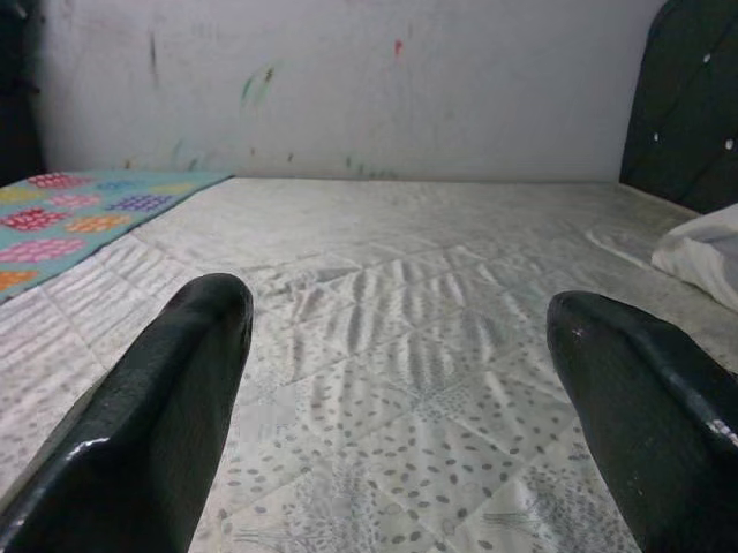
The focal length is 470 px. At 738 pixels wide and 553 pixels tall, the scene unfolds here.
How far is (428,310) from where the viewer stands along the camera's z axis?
0.592 metres

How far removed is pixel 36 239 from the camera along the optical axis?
853 millimetres

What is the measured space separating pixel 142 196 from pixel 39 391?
83.9 centimetres

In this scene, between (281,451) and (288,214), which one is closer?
(281,451)

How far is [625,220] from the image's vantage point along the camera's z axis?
1045mm

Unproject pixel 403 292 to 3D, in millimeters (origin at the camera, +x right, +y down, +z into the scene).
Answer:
(40, 21, 646)

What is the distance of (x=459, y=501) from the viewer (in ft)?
1.033

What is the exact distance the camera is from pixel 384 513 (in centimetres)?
30.6

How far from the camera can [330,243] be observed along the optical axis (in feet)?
2.762

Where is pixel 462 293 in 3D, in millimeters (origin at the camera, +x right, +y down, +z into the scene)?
(123, 23, 646)

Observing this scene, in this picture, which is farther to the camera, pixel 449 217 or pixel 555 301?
pixel 449 217

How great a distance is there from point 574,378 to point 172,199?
119.8 cm

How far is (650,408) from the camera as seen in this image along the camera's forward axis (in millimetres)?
68

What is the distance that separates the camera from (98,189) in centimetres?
121.1

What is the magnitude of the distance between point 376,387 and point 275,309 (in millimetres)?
210

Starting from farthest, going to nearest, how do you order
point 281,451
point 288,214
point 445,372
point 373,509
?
1. point 288,214
2. point 445,372
3. point 281,451
4. point 373,509

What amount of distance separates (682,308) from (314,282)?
0.503m
